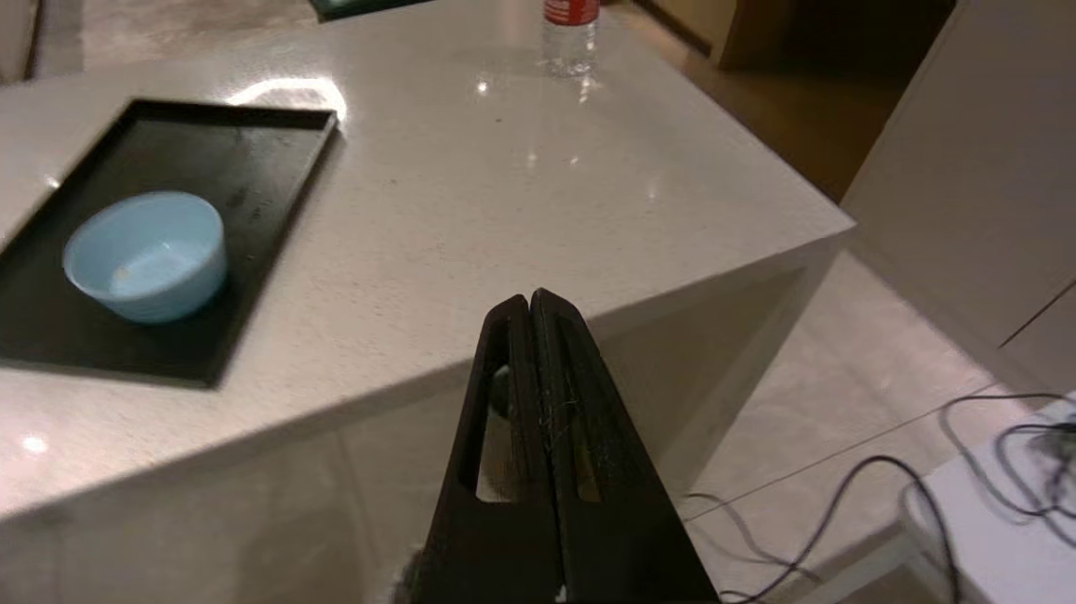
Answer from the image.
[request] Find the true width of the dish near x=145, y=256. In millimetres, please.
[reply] 125 millimetres
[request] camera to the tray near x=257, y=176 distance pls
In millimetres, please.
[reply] 603 millimetres
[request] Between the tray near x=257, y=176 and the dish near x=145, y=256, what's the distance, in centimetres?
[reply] 13.6 centimetres
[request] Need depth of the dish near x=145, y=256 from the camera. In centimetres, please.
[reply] 53.1 centimetres
